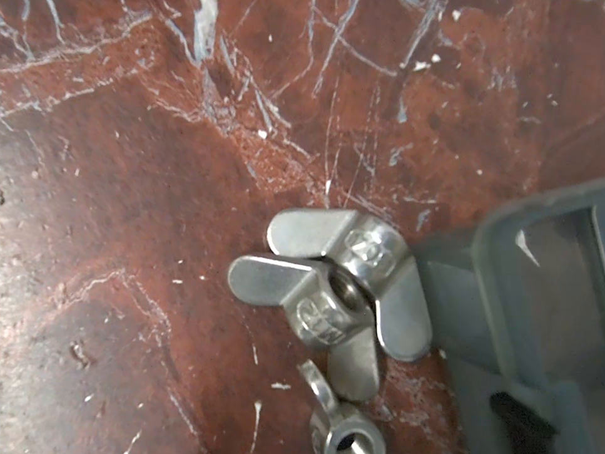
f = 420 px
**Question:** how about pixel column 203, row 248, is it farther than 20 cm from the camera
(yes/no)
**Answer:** No.

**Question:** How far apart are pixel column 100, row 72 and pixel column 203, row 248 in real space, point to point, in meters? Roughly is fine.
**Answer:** 0.06

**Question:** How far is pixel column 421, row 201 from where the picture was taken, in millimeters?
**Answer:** 144

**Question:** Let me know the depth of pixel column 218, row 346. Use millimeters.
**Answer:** 126

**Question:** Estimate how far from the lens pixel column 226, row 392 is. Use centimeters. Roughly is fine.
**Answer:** 13

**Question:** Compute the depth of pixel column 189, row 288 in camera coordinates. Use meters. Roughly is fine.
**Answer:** 0.13

